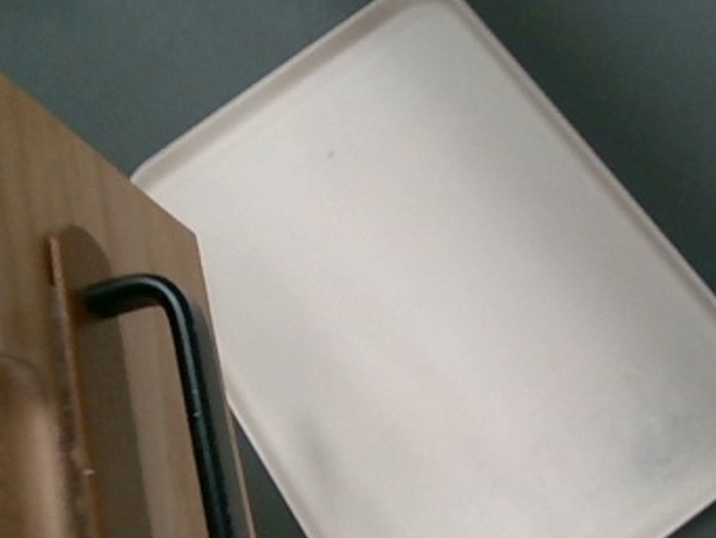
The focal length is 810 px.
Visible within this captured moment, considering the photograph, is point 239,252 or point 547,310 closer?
point 547,310

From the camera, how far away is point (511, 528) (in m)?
0.452

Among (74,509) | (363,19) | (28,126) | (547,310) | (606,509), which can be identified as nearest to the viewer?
(74,509)

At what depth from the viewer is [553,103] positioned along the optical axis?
51.7cm

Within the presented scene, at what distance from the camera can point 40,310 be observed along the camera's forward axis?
20.0 cm

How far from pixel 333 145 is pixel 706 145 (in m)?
0.242

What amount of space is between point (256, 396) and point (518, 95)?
257 mm

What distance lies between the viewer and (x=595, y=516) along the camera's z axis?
0.441 meters

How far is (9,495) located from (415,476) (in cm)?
32.3

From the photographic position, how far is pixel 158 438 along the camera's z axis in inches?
9.01

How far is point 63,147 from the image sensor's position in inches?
9.52

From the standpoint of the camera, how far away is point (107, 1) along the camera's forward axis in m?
0.630

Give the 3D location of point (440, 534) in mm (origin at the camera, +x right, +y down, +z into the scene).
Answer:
(48, 154, 461)

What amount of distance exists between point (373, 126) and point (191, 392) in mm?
359

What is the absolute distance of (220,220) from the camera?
0.556 meters

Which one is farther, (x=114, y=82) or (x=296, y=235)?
(x=114, y=82)

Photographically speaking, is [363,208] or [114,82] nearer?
[363,208]

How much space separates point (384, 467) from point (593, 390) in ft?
0.435

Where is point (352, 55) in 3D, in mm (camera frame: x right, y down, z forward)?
(-2, -147, 565)

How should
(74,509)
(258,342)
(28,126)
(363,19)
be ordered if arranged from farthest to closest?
1. (363,19)
2. (258,342)
3. (28,126)
4. (74,509)

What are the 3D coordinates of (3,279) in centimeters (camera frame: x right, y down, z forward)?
(-7.9, 0.3, 19.2)

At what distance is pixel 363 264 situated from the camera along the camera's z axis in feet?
1.710

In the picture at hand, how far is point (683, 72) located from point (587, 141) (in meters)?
0.078
